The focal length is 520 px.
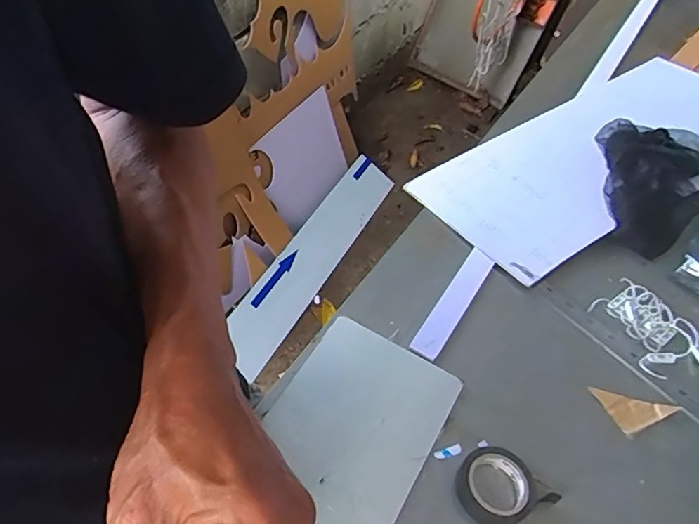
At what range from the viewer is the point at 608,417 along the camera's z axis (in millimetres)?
499

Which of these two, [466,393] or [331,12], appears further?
[331,12]

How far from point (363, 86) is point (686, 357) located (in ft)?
5.457

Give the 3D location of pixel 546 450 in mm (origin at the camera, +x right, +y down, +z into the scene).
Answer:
(174, 167, 474)

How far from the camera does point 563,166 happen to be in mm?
713

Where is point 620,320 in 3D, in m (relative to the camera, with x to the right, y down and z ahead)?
(0.284, 0.062, 0.568)

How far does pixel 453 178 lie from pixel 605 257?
0.201 metres

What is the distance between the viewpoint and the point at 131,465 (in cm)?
20.8

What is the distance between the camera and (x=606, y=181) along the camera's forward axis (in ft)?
2.189

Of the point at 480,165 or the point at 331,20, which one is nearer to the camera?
the point at 480,165

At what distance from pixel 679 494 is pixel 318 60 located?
54.25 inches

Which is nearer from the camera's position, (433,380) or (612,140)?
(433,380)

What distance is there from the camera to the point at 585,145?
0.719m

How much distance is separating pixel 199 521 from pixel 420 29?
2.227m

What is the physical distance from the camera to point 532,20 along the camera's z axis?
196.6 cm

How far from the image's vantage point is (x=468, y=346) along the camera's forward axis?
527 millimetres

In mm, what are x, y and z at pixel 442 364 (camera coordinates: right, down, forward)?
(90, 100, 513)

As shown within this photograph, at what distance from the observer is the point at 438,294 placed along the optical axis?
577 millimetres

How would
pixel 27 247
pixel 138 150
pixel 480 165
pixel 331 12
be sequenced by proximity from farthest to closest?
1. pixel 331 12
2. pixel 480 165
3. pixel 138 150
4. pixel 27 247

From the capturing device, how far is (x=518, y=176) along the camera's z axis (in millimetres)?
697

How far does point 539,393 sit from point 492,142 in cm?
37.3

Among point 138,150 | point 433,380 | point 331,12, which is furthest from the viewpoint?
point 331,12

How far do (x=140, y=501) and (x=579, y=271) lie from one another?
1.760 ft
